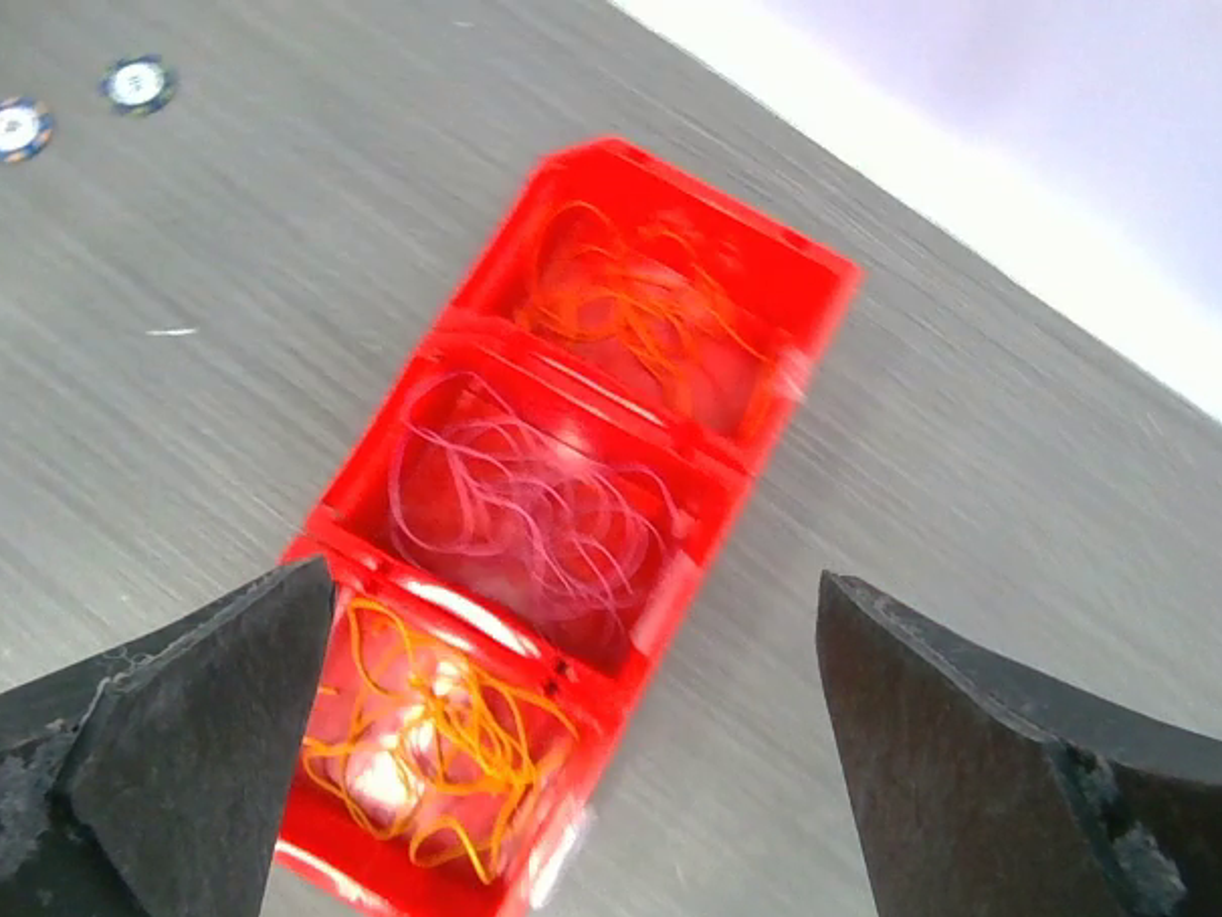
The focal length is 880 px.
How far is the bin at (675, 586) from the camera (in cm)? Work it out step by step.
Actual span ~ 36.1 cm
Edge pixels: (331, 894), (694, 179)
Span in the image = sqrt((694 - 331)**2 + (894 - 179)**2) = 802 px
Distance from the camera = focal length * actual span / span in the image = 880 * 36.1 / 802 = 39.6 cm
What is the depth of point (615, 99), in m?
0.526
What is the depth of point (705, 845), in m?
0.436
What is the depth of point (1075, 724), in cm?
8.2
